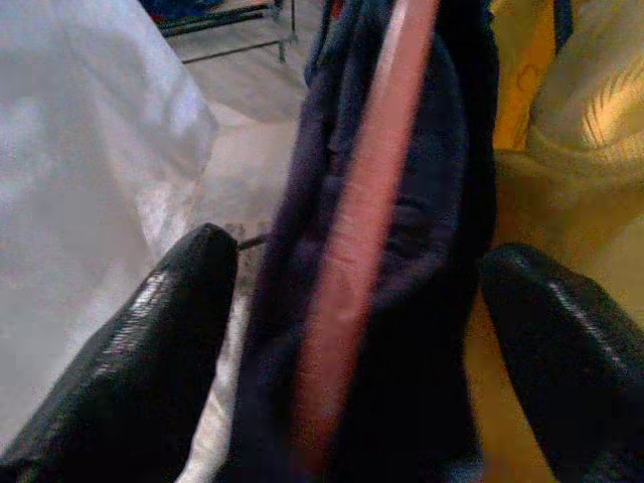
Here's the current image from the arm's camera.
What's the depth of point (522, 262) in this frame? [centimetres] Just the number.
8.6
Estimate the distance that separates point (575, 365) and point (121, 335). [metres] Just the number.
0.074
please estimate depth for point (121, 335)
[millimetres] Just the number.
62
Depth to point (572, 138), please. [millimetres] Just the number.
118
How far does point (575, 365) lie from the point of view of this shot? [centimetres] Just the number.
6.8
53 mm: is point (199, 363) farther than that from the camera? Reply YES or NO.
YES
